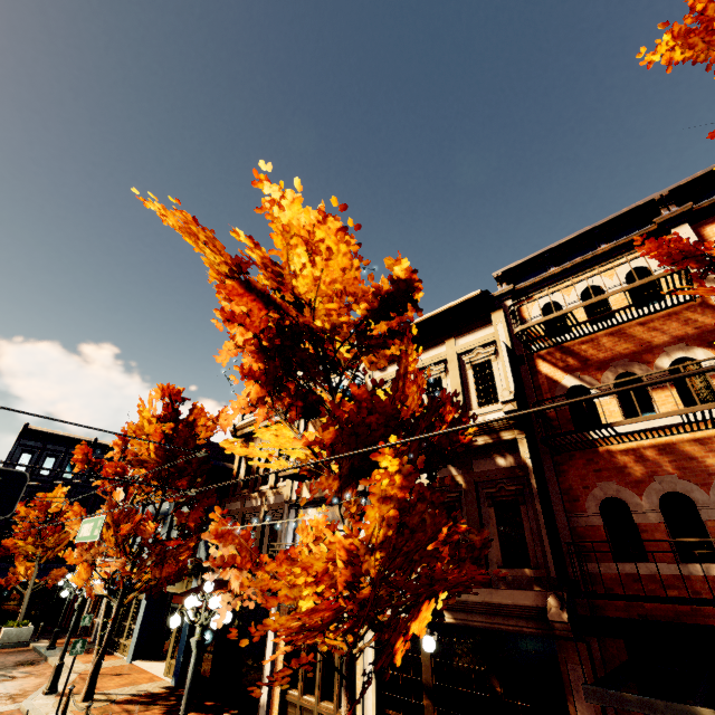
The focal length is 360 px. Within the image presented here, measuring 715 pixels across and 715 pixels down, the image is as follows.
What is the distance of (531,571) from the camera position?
750 cm

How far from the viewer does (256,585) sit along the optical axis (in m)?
4.74

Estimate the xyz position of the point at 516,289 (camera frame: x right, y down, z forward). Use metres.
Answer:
(4.62, -1.96, 10.38)

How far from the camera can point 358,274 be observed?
670cm

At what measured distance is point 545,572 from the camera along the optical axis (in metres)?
7.11

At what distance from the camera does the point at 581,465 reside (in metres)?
7.77

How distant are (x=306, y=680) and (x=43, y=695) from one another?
32.6ft

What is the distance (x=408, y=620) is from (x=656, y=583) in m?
4.95

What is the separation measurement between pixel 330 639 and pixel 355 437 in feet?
9.34

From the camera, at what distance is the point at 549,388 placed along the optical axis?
886 cm

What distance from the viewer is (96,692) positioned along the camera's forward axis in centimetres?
1295

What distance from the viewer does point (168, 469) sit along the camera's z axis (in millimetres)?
15664

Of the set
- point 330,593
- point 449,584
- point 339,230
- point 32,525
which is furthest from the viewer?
point 32,525

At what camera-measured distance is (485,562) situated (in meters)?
8.08

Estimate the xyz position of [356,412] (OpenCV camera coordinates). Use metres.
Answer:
(-0.01, 0.87, 5.60)

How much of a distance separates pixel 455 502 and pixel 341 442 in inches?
197

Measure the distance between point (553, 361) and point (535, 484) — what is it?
3361mm

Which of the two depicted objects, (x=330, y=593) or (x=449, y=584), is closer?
(x=330, y=593)

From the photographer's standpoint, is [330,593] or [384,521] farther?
[384,521]

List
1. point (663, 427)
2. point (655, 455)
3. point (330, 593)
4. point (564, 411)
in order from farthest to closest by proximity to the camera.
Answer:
point (564, 411) → point (655, 455) → point (663, 427) → point (330, 593)

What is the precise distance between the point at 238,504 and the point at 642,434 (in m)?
15.2

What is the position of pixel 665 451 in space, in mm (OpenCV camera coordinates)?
(5949, 1825, 6910)

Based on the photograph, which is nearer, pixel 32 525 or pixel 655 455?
pixel 655 455
